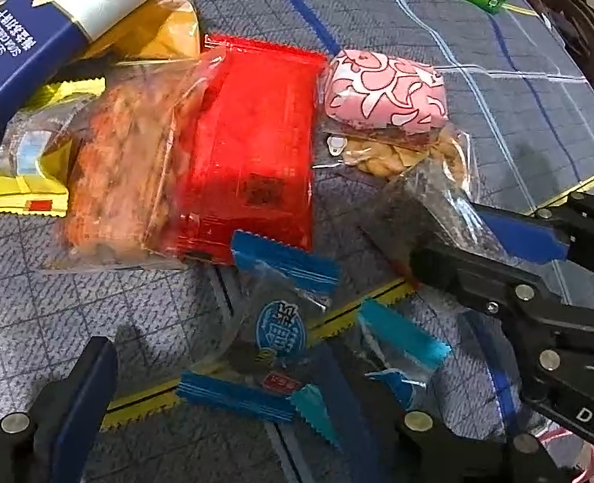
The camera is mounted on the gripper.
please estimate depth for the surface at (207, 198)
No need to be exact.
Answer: 14 centimeters
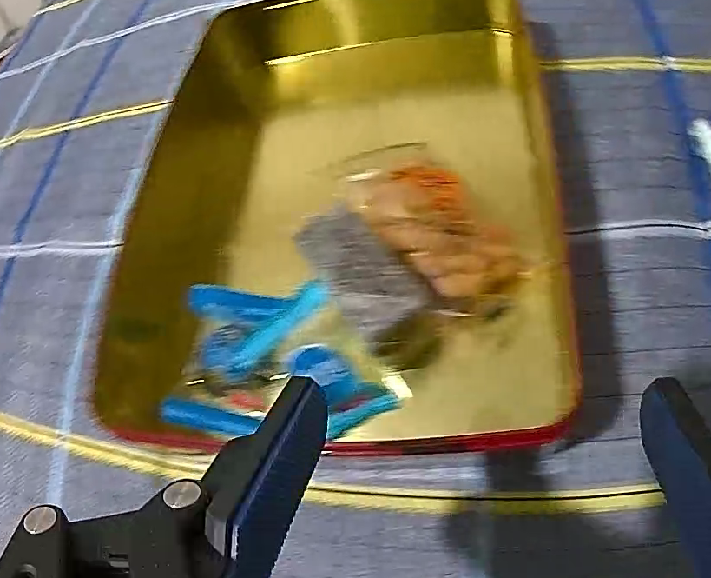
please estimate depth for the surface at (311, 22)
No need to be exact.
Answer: 28 centimeters
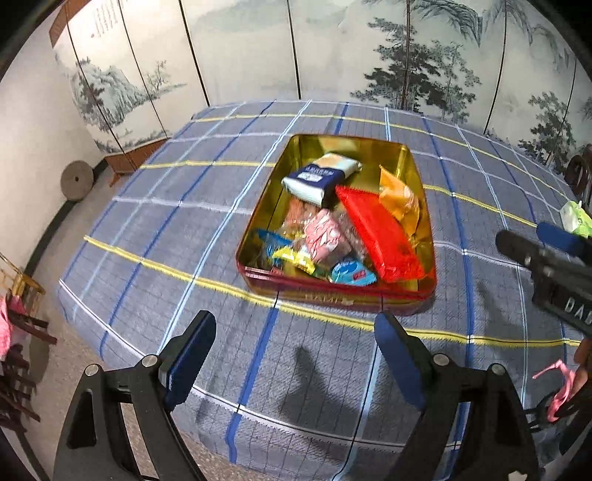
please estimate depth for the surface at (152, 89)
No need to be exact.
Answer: 93 centimeters
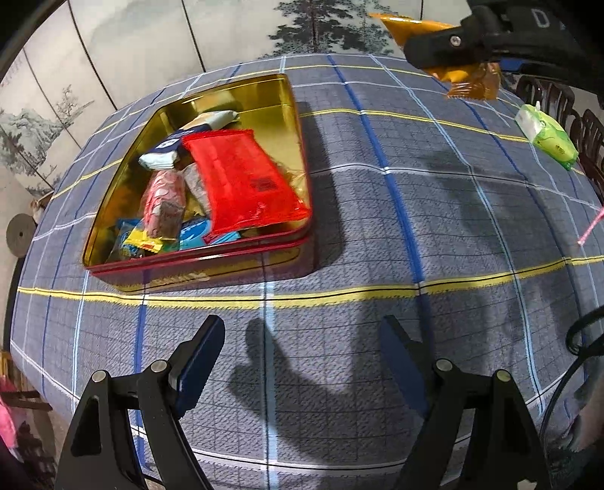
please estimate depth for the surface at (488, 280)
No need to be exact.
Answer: 13 centimeters
